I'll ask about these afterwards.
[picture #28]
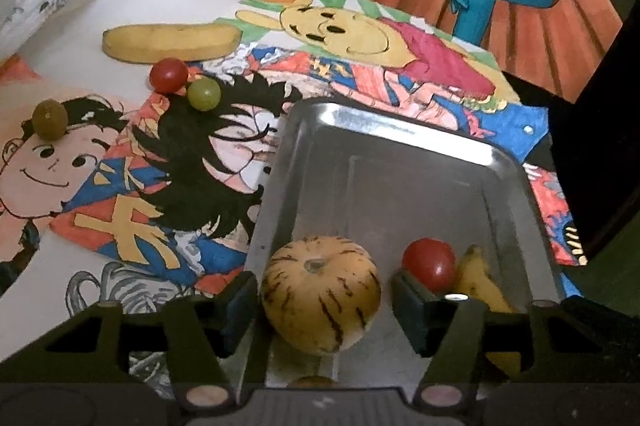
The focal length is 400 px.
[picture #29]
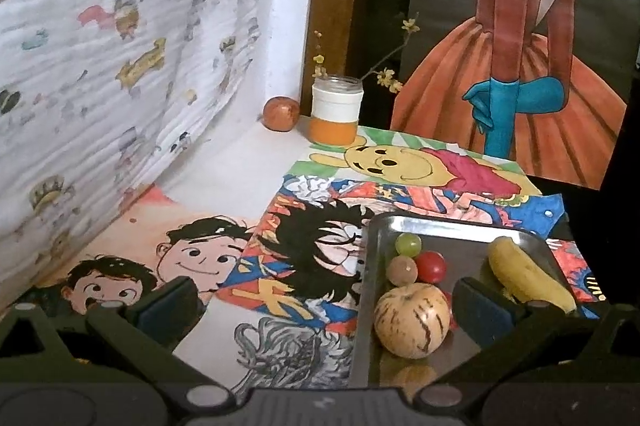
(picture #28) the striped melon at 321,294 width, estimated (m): 0.051
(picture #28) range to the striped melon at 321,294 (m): 0.155
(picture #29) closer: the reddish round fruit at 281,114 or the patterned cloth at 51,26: patterned cloth
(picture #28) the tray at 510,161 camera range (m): 0.326
